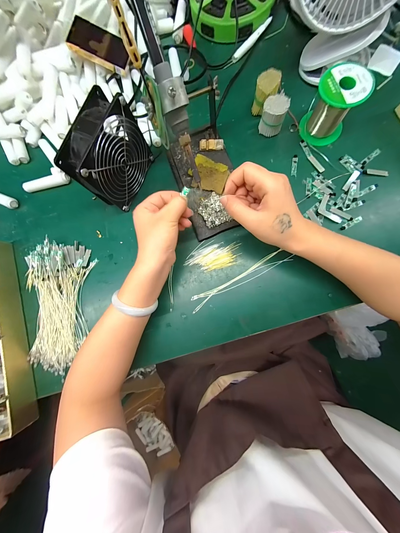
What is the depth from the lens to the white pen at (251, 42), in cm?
34.0
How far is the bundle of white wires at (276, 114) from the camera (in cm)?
29.6
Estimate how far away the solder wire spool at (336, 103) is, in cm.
27.6
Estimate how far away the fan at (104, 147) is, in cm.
28.0
